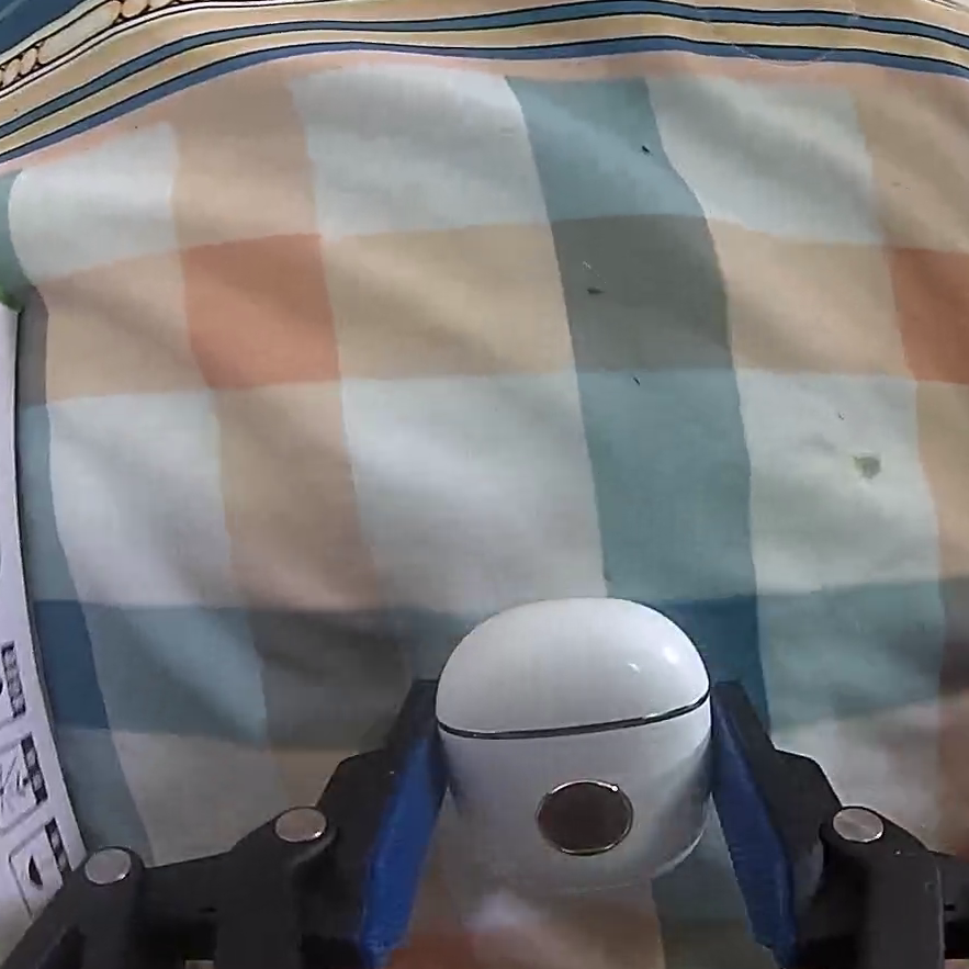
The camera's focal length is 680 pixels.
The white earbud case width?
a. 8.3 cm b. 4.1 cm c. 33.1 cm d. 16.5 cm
b. 4.1 cm
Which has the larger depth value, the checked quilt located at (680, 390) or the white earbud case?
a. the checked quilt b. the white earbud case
a. the checked quilt
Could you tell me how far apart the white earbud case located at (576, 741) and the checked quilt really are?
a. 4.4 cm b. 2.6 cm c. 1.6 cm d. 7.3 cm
d. 7.3 cm
